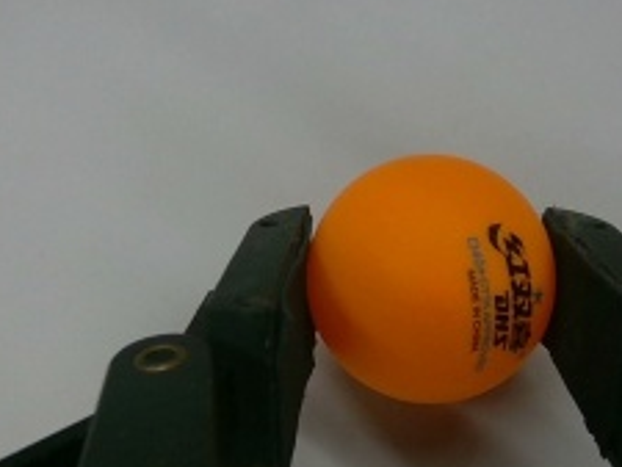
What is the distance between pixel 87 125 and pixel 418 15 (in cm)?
8.5

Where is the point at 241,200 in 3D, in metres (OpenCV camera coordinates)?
(-0.014, -0.007, 0.133)

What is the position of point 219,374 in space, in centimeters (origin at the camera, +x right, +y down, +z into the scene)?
(-1.0, 1.6, 7.1)

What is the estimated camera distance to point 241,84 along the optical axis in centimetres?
14.6

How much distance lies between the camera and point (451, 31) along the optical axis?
0.149 m

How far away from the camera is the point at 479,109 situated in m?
0.139

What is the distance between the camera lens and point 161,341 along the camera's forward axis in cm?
7.2

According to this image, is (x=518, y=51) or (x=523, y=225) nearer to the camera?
(x=523, y=225)

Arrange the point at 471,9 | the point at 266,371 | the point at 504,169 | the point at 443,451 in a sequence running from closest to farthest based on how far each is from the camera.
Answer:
the point at 266,371, the point at 443,451, the point at 504,169, the point at 471,9

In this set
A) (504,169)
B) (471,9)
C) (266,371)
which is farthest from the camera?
(471,9)

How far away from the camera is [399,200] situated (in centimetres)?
7.5

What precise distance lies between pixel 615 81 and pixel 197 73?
0.335 ft

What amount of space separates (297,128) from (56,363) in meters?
0.069

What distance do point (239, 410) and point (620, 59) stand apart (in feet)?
0.421

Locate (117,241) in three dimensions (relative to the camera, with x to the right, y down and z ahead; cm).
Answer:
(-4.0, 0.2, 13.1)

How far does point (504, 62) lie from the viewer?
144mm

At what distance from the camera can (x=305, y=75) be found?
0.146 metres

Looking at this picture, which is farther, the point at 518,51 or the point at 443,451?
the point at 518,51

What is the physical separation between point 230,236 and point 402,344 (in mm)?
65

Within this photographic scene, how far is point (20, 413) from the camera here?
11.8cm

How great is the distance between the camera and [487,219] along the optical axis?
0.233ft

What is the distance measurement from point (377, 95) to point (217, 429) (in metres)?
0.101

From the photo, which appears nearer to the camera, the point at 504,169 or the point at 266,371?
the point at 266,371
